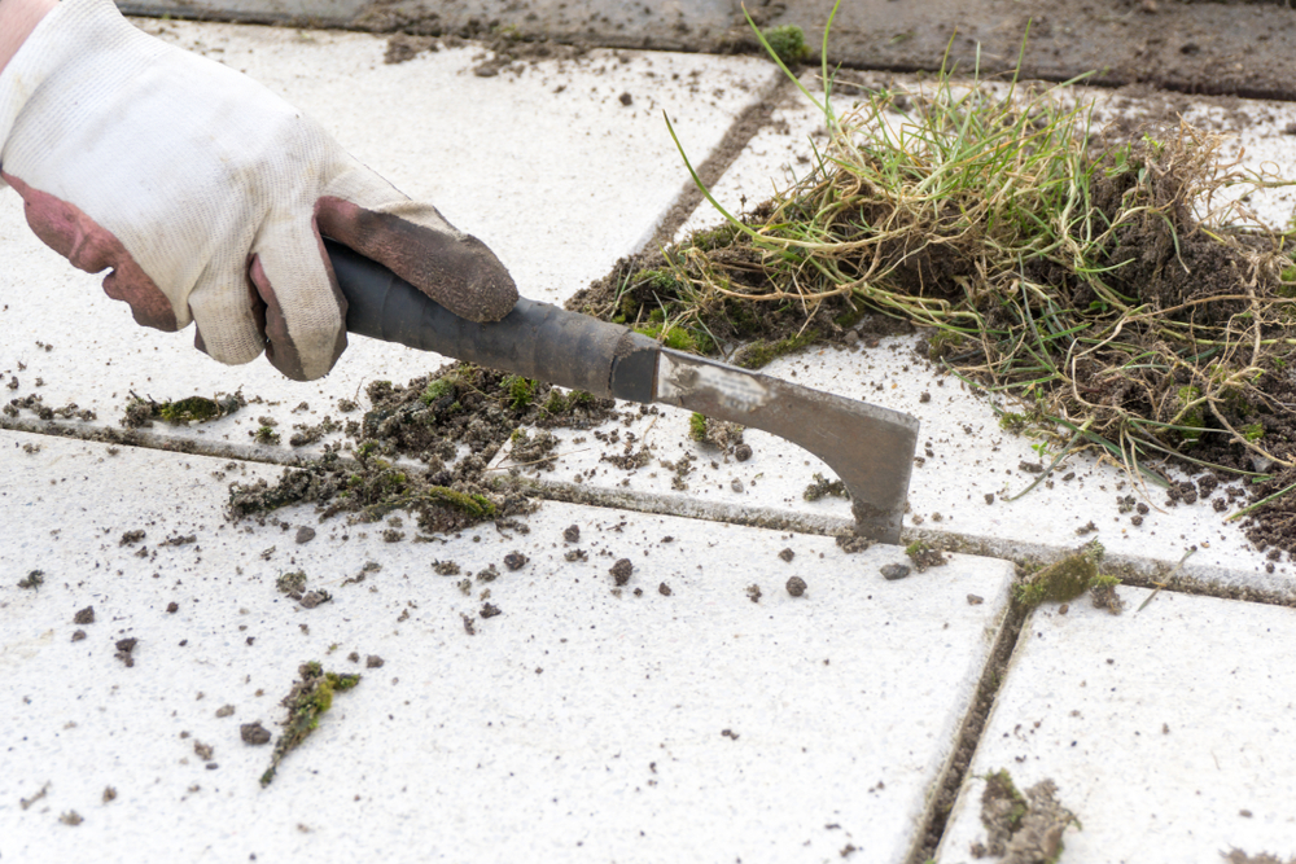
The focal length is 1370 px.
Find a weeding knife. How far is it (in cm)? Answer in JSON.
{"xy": [647, 381], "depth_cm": 42.5}
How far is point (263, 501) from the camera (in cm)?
46.9
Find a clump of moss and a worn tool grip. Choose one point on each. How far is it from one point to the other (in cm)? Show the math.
Clump of moss: at (429, 451), depth ≈ 49.2 cm
Worn tool grip: at (503, 338), depth ≈ 42.8 cm
Difference in the image plane ≈ 4.9 cm
Depth difference = 49.2 − 42.8 = 6.4 cm
Distance = √(difference in the image plane² + depth difference²) = √(4.9² + 6.4²) = 8.1 cm
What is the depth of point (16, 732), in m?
0.407
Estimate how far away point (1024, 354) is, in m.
0.517
